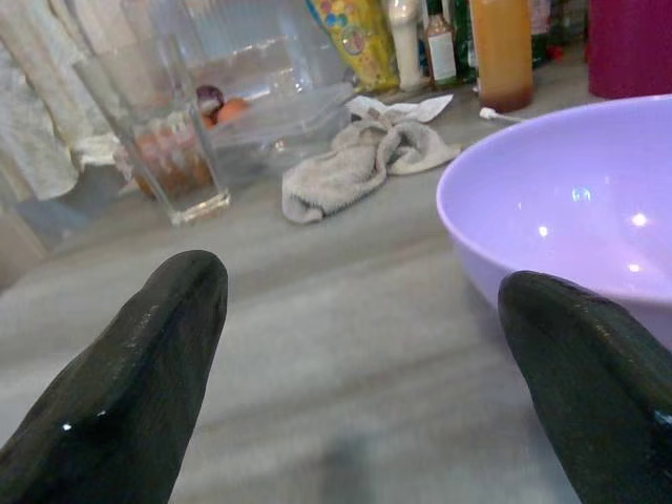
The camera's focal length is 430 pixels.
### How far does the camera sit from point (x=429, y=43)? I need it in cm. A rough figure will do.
Around 49 centimetres.

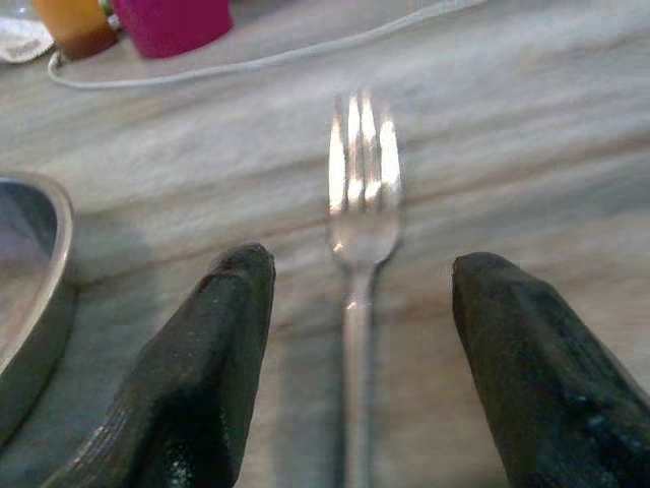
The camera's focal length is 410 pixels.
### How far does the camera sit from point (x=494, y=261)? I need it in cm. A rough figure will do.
Around 10 centimetres.

